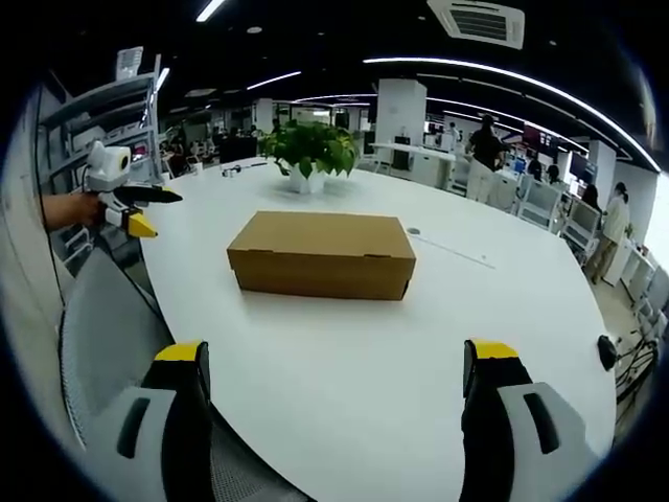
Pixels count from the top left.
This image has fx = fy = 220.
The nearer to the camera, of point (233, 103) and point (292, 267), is point (292, 267).
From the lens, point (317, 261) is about 0.3 m away.
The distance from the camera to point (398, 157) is 4.8 m.
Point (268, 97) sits 5.4 m from the camera.
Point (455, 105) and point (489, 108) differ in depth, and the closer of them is point (489, 108).
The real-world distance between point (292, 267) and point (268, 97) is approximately 7.2 m.
